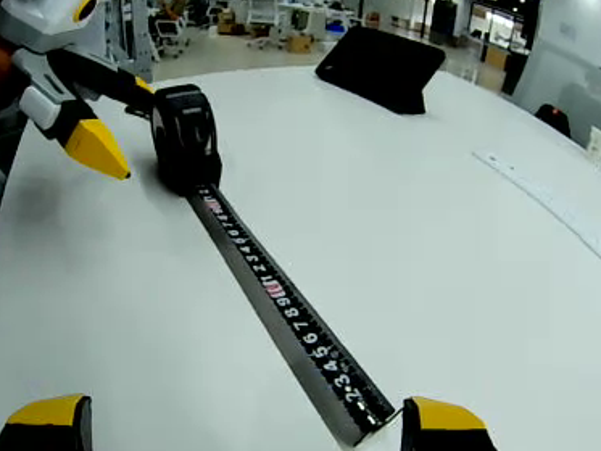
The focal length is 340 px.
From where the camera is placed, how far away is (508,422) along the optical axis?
157mm

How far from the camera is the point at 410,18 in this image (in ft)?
15.54

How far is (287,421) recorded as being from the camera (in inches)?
5.96

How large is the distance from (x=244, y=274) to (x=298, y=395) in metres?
0.09

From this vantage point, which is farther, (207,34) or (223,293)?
(207,34)

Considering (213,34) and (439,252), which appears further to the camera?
(213,34)

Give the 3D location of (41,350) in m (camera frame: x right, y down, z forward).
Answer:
(-0.150, 0.075, 0.148)

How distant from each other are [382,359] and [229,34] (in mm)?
4949

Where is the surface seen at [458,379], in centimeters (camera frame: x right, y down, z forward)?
(10.1, 9.3, 18.1)

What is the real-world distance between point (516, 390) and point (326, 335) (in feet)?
0.47

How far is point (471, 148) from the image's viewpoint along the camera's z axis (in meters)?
0.46

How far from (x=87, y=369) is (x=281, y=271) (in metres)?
0.13

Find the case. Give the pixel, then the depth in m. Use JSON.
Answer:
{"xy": [187, 137], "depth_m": 0.258}

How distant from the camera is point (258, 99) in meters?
0.49

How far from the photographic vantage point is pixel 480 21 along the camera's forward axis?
434.6cm

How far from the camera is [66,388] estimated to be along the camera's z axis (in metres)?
0.14

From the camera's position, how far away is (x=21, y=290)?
6.88 inches

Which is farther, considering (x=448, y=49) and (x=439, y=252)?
(x=448, y=49)
